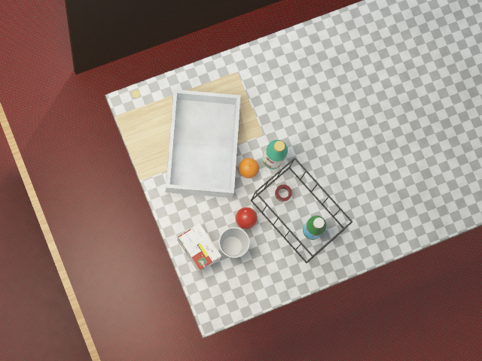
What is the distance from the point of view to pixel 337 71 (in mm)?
3838

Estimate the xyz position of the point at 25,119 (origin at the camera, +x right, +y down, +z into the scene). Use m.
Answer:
(-0.768, -0.216, 4.418)

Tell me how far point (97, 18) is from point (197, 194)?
70.8cm

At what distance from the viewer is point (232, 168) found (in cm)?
366.6

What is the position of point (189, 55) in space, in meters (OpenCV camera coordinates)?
(-0.188, -0.457, 4.524)

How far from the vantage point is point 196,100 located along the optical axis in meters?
3.763

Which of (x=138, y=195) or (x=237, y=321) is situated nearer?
(x=237, y=321)

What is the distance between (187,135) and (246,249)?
40.0 cm

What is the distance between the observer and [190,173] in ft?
12.219

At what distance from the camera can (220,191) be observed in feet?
11.968

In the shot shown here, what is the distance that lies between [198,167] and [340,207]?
0.449 m

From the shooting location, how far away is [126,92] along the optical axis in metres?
3.761

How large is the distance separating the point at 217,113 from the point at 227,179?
0.205 meters

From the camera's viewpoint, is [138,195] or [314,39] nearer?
[314,39]

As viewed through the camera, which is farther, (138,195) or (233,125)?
(138,195)

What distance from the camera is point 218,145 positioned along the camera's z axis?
375.0 cm

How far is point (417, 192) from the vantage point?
378.1 cm
